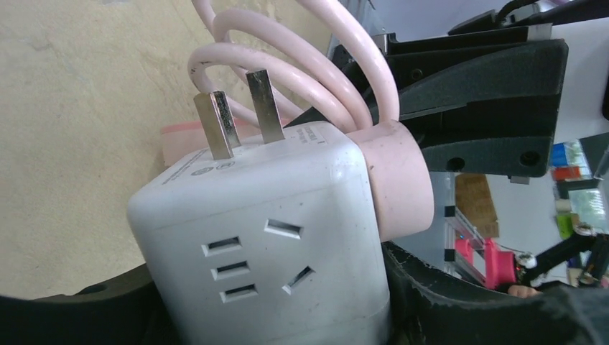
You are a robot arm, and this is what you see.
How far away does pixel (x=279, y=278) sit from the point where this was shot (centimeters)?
7.1cm
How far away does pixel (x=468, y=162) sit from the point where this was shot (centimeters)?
15.0cm
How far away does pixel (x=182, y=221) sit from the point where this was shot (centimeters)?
6.6cm
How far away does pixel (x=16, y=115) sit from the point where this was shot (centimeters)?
19.6cm
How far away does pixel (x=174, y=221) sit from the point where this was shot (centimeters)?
6.6cm
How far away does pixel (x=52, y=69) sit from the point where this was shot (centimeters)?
21.4cm
